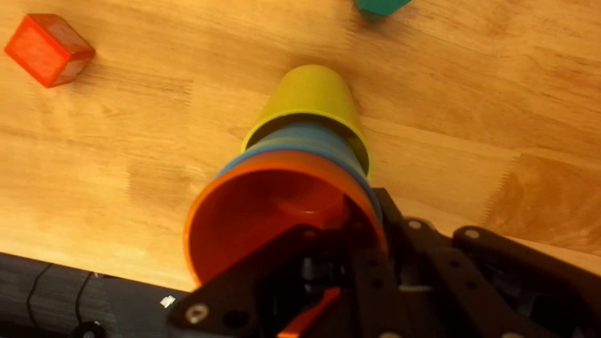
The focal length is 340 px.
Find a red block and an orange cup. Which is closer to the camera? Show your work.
Red block: pixel (49, 49), depth: about 24.4 cm
Orange cup: pixel (284, 190), depth: about 20.0 cm
Depths: 20.0 < 24.4
Answer: orange cup
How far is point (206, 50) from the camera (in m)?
0.26
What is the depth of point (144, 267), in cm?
35.8
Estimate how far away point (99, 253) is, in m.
0.35
